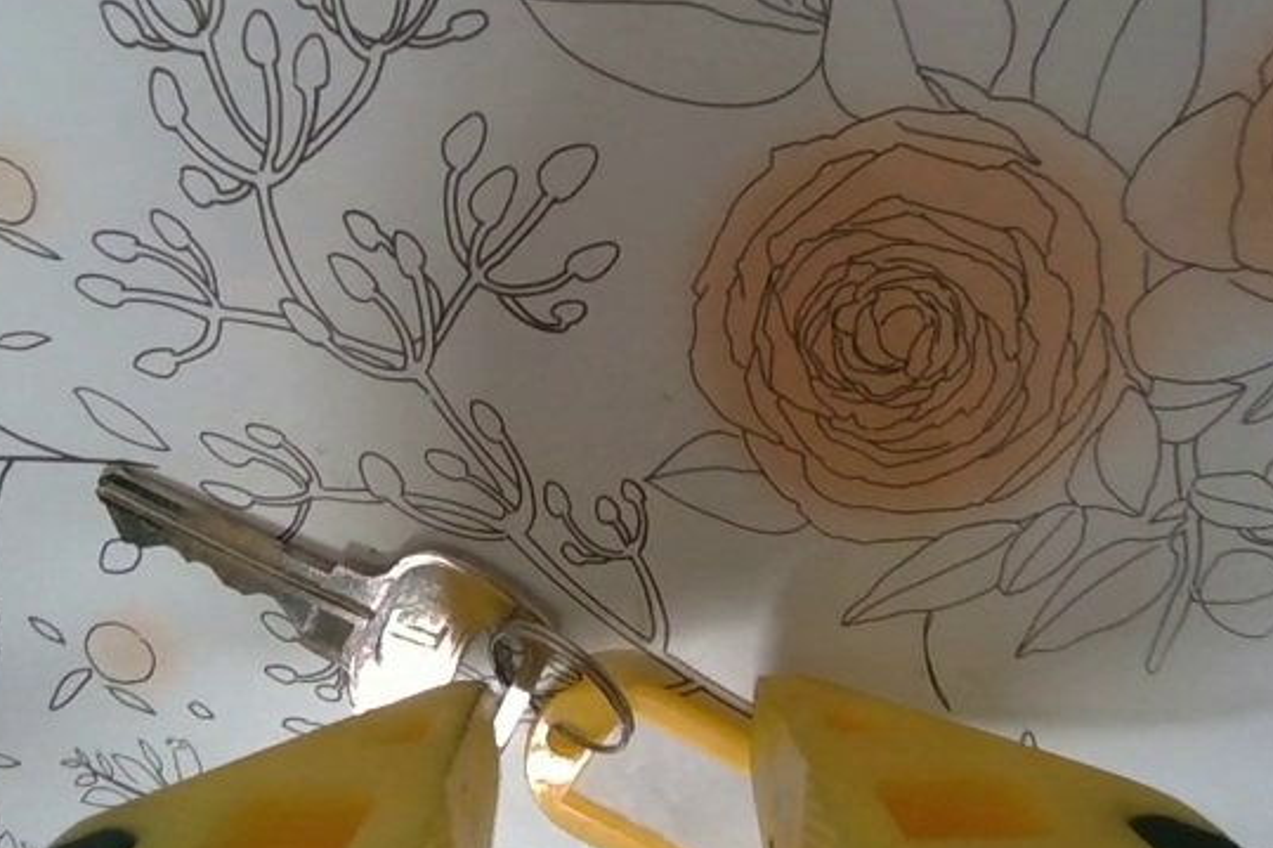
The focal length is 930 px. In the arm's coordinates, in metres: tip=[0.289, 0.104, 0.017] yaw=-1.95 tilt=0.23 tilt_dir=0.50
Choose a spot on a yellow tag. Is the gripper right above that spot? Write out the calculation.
Yellow tag: at (655, 816)
Spot straight below the gripper: (635, 678)
Gap right in the picture ≈ 0.002 m
Gap up in the picture ≈ -0.019 m
Picture right, in the arm's axes = (cos(yaw), sin(yaw)) = (cos(-1.95), sin(-1.95)) = (-0.370, -0.929)
Picture up, in the arm's axes = (-sin(yaw), cos(yaw)) = (0.929, -0.370)
Move = gap right · picture right + gap up · picture up = 0.002 · (-0.370, -0.929) + (-0.019) · (0.929, -0.370) = (-0.018, 0.005) m
Goal = tip + move = (0.289, 0.104) + (-0.018, 0.005) = (0.271, 0.109) m
Distance to move = √((-0.018)² + 0.005²) = 0.019 m
Lined up (within 0.02 m)? 0.019 < 0.02, so yes
